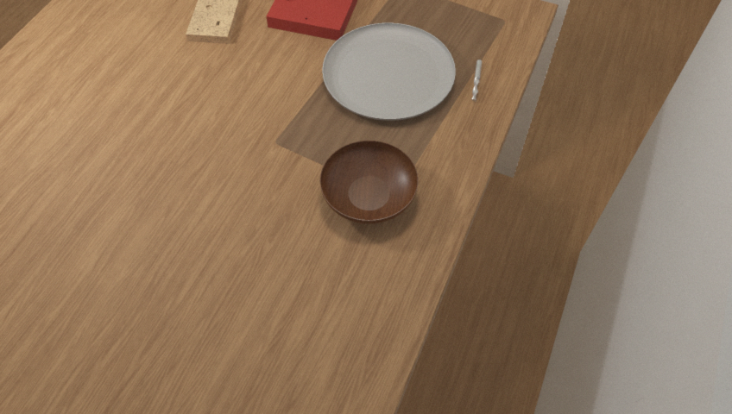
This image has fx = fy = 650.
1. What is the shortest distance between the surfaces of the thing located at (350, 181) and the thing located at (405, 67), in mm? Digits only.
69
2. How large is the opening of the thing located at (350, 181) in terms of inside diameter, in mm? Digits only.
151
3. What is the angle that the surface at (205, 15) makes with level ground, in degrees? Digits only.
0
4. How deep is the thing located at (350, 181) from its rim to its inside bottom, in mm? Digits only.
39
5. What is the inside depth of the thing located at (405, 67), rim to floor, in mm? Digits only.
16
